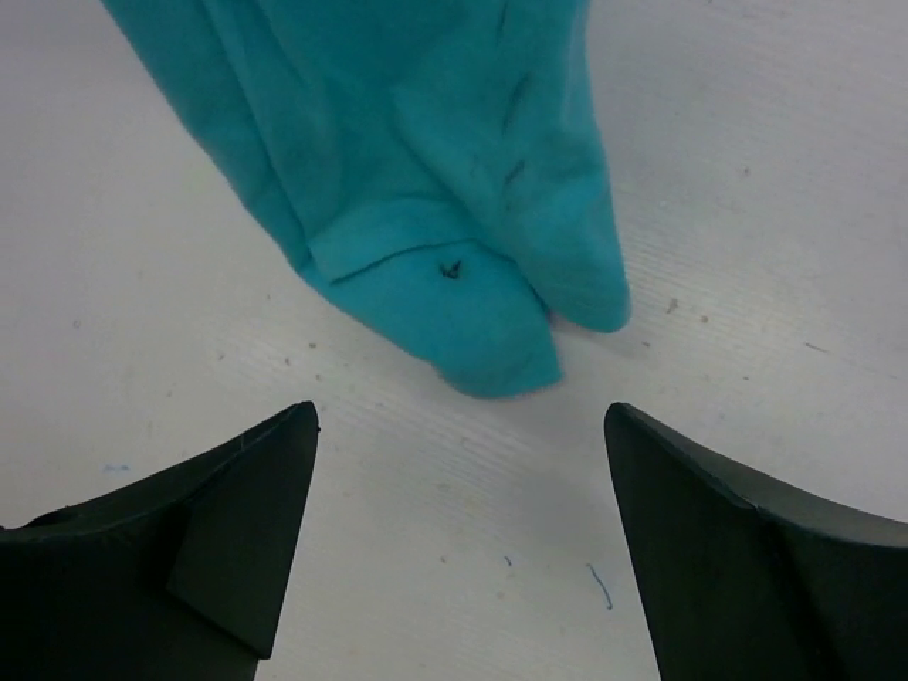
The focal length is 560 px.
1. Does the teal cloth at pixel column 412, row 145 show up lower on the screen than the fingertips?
No.
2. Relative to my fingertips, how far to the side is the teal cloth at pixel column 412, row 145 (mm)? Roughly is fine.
23 mm to the left.
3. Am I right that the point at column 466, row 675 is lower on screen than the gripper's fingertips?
Yes.
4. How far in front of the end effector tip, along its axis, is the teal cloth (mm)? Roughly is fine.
About 153 mm.
